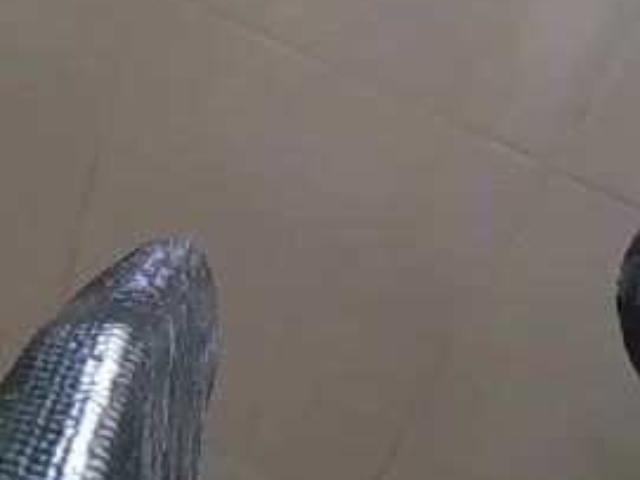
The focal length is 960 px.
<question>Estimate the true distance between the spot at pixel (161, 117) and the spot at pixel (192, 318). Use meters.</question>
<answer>About 0.347 m apart.</answer>
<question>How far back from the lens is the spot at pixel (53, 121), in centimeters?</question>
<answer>Somewhere near 45.1 cm.</answer>
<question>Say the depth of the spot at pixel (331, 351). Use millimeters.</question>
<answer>463 mm, roughly.</answer>
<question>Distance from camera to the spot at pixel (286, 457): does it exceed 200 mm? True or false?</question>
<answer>True.</answer>
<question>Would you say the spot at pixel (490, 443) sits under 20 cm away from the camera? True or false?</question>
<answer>False.</answer>
